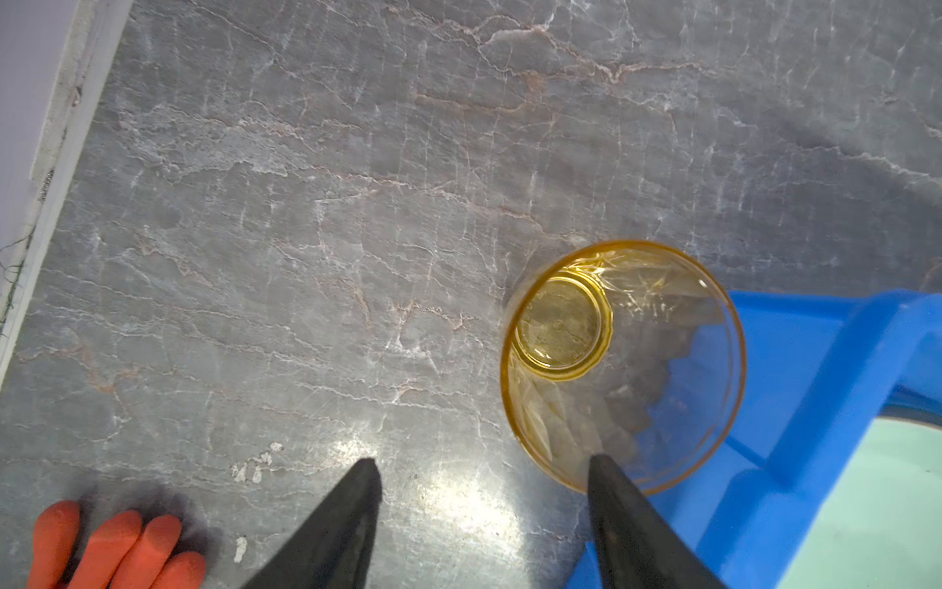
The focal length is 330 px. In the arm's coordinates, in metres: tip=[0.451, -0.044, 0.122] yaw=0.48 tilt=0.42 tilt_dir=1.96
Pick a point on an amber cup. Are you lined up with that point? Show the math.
Amber cup: at (622, 367)
Spot straight below the gripper: (466, 368)
Error right in the picture ≈ 0.093 m
Error up in the picture ≈ 0.003 m
Picture right, in the arm's axes = (cos(yaw), sin(yaw)) = (cos(0.48), sin(0.48)) = (0.887, 0.462)
Picture up, in the arm's axes = (-sin(yaw), cos(yaw)) = (-0.462, 0.887)
Move = error right × picture right + error up × picture up = 0.093 × (0.887, 0.462) + 0.003 × (-0.462, 0.887) = (0.081, 0.046) m
Goal = tip + move = (0.451, -0.044) + (0.081, 0.046) = (0.532, 0.002) m
Length of the move = √(0.081² + 0.046²) = 0.093 m
Lined up (within 0.02 m)? 0.093 ≥ 0.02, so no
